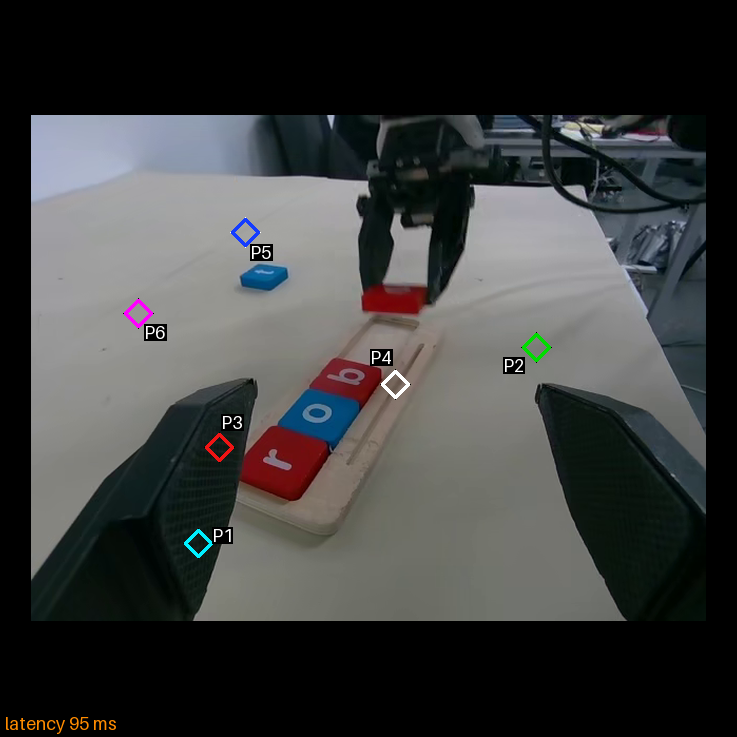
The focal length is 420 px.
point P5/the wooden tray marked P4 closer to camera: wooden tray marked P4
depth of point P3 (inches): 3.0
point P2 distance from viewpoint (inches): 10.8
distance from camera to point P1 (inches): 2.7
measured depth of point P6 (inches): 12.8
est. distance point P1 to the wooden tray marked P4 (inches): 6.1
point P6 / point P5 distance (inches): 7.9
